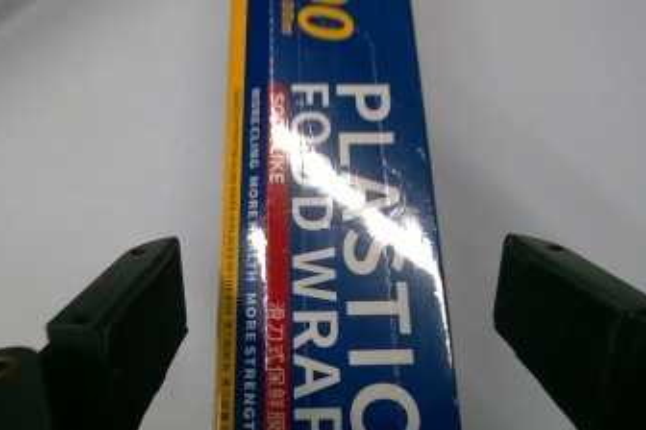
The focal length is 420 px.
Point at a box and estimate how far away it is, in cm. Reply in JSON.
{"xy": [337, 381], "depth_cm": 8.7}
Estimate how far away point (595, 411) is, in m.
0.069
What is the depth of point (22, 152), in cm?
17.4
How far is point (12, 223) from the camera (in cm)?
16.6
